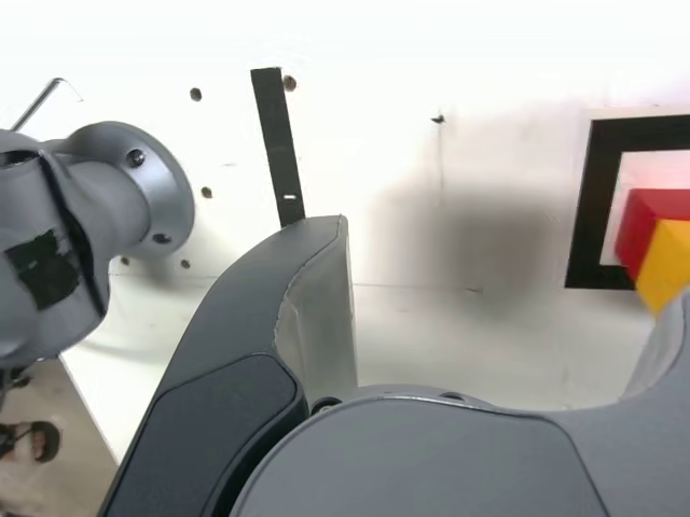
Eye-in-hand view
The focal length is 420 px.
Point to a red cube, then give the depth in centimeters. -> (647, 222), 21.2 cm
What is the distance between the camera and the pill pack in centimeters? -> Not visible
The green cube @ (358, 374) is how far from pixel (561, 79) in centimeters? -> Can't see any green cube
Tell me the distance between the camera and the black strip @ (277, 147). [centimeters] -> 27.2
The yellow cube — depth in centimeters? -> 18.9
